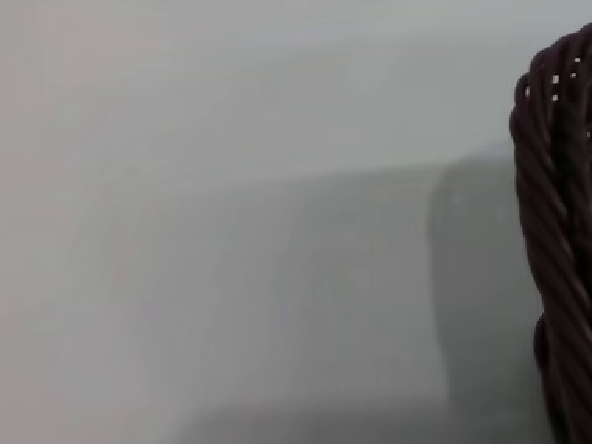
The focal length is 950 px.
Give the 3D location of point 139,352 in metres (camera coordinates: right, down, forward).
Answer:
(-0.050, 0.042, 0.314)

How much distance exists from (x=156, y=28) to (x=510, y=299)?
193 millimetres

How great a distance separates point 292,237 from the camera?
339 millimetres

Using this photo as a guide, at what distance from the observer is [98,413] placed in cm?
30.2

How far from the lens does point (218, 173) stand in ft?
1.178

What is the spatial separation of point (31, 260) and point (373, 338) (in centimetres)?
12.2

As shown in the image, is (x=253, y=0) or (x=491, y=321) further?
(x=253, y=0)

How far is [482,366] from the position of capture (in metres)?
0.304

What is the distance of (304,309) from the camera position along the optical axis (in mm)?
321

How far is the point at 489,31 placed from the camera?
401mm

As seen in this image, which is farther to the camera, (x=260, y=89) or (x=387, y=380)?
(x=260, y=89)

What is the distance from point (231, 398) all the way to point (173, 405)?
0.018 meters

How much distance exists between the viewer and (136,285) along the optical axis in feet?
1.082

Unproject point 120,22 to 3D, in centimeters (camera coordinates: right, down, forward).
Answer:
(-7.5, -8.6, 41.1)

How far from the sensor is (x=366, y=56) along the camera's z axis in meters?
0.394

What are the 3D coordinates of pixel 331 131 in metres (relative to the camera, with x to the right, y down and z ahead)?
(0.014, -0.035, 0.370)

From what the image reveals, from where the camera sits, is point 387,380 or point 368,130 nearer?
point 387,380

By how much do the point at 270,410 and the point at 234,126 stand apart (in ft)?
0.400

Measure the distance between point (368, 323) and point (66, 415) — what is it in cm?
9.9

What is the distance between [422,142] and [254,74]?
7.7cm

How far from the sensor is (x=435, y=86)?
0.383 meters
